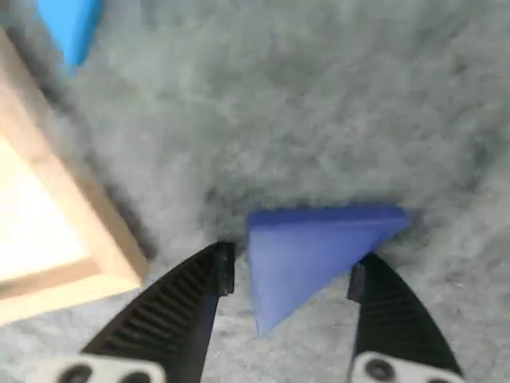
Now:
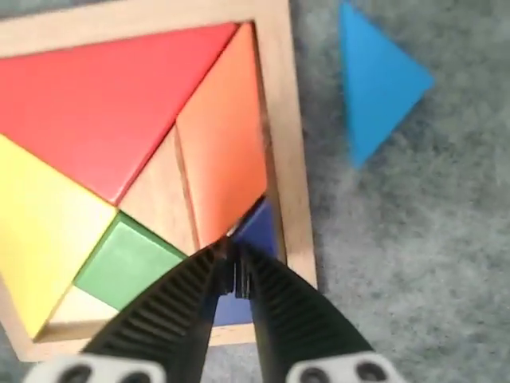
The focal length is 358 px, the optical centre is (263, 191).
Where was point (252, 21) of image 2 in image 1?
out of view
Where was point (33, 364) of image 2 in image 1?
out of view
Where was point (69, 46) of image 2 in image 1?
out of view
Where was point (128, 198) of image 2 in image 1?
out of view
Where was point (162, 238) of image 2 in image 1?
out of view
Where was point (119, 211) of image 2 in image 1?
out of view
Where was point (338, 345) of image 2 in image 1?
on the gripper
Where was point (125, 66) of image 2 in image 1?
out of view
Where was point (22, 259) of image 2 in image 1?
out of view
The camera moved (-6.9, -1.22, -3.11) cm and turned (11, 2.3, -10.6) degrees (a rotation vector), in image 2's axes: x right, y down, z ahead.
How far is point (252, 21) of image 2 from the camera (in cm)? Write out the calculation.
Match in image 1: out of view, so can't triangulate
Depth by eye ≈ 9.9 cm
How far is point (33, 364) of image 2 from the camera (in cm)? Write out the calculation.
Match in image 1: out of view, so can't triangulate
Depth by eye ≈ 15.6 cm
